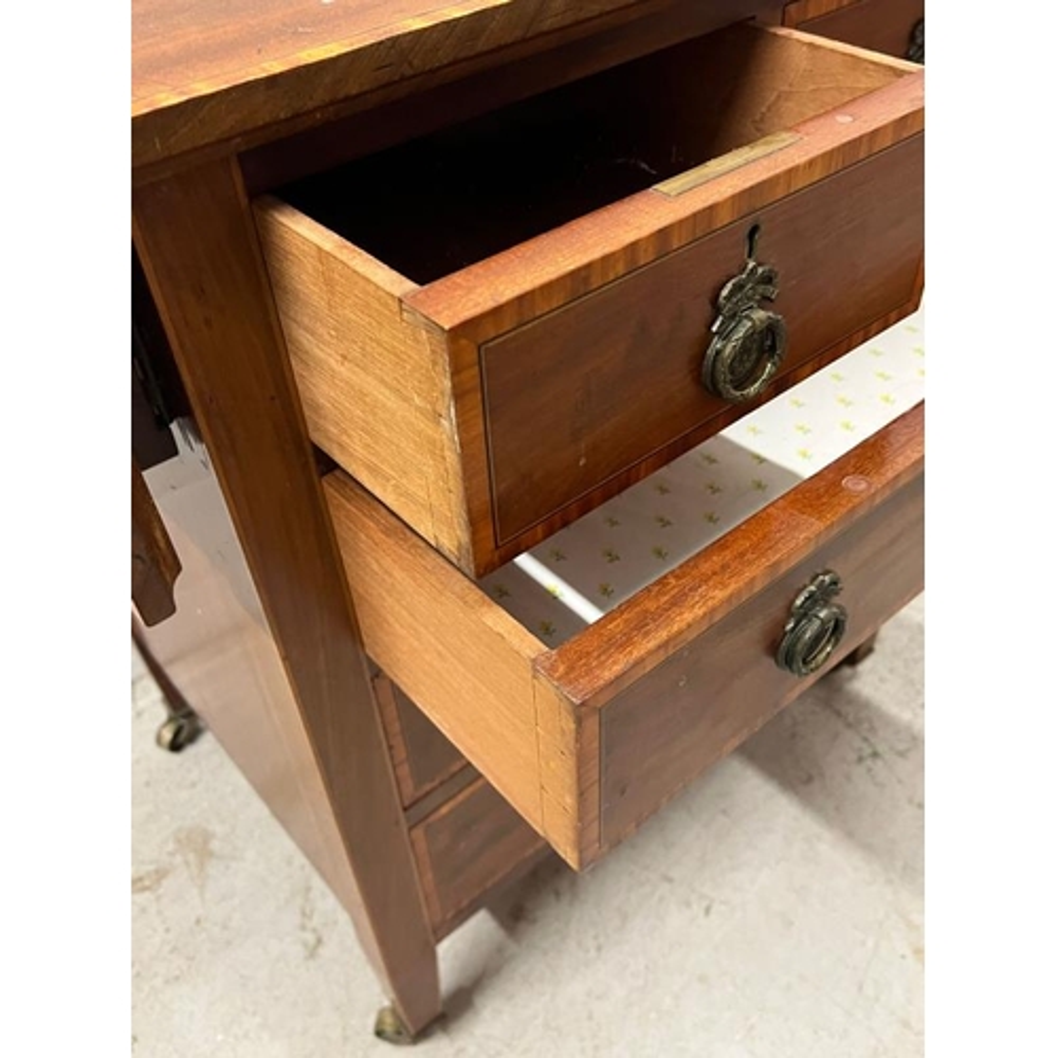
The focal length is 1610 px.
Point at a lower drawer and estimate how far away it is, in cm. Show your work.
Pixel: (661, 631)
Edges: (424, 707), (923, 517)
Span in pixels = sqrt((923 - 424)**2 + (707 - 517)**2) = 534 px
Real span ~ 28.3 cm
Depth = focal length * real span / span in pixels = 1610 * 28.3 / 534 = 85.3 cm
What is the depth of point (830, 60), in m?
0.889
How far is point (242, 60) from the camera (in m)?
0.739
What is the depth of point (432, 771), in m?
1.096
